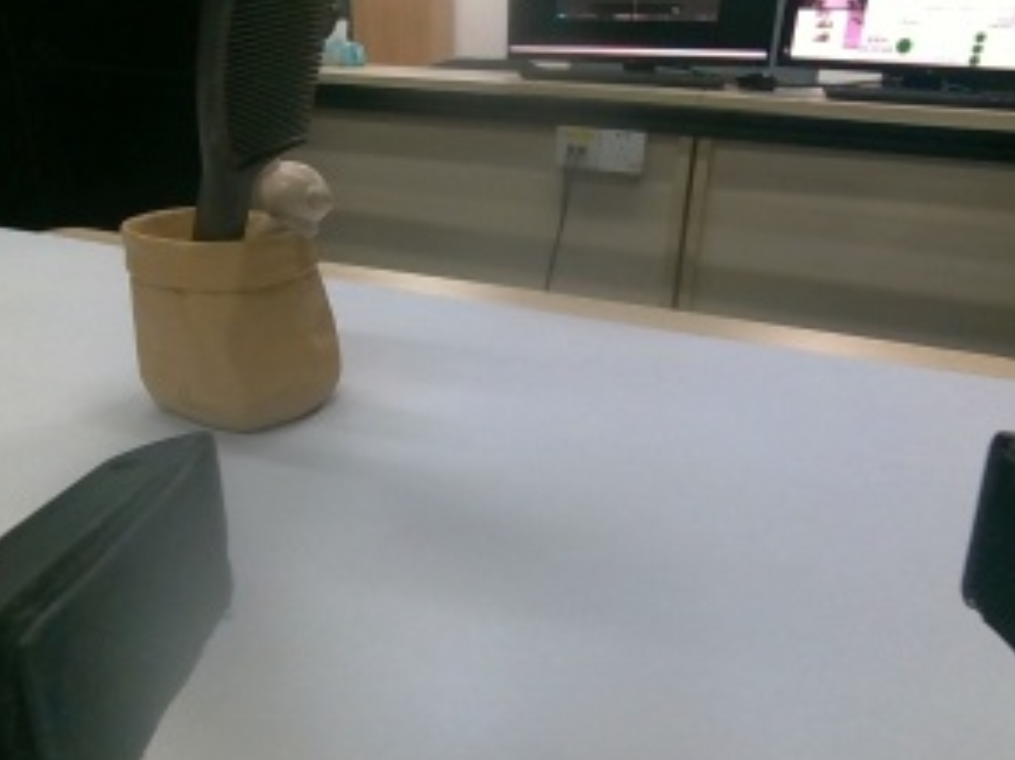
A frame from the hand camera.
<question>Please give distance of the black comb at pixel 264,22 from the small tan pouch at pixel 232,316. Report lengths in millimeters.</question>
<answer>106</answer>
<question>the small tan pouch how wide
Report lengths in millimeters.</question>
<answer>74</answer>
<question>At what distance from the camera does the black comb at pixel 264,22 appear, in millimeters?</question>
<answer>232</answer>
